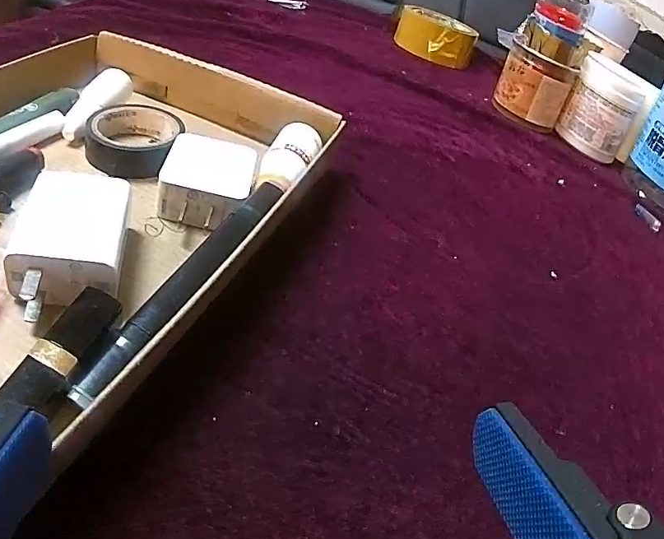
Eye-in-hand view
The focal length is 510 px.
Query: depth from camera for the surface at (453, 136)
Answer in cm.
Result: Approx. 42.4 cm.
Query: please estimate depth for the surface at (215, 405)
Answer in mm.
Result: Approx. 177 mm.
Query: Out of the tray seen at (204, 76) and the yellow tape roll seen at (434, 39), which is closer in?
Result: The tray.
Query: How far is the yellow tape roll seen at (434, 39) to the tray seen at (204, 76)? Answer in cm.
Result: Approx. 37.9 cm.
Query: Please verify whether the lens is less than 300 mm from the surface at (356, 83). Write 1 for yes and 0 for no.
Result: 0
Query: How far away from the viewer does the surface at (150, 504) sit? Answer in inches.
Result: Approx. 5.6 in.
